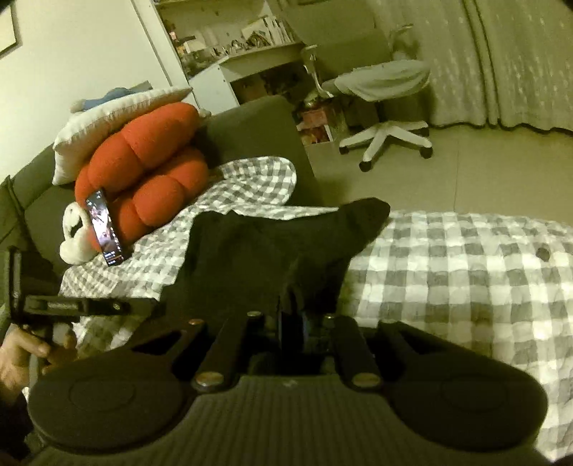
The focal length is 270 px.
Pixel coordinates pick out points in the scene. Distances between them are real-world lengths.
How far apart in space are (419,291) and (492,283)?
0.059 m

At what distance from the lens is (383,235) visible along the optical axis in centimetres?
24.1

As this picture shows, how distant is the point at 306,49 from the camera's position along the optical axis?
1.017m

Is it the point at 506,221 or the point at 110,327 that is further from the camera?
the point at 110,327

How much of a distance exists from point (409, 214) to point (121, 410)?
0.287m

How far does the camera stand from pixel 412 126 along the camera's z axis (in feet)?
4.048

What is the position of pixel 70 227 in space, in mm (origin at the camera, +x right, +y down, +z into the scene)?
(-610, -29, 559)

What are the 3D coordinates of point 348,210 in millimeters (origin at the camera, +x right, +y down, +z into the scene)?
(60, -27, 257)

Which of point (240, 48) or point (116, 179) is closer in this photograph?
point (116, 179)

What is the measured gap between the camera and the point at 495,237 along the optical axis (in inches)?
6.93

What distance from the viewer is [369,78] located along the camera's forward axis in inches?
36.18

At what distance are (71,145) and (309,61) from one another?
1160 millimetres

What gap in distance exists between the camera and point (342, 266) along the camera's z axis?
221 mm

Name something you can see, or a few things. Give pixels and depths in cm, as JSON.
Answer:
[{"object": "checked bed cover", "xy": [465, 272], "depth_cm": 16.7}]

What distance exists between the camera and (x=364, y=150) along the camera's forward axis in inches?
54.12

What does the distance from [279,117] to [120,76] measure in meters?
0.919

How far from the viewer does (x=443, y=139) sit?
118.3 centimetres

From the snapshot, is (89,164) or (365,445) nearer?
(365,445)
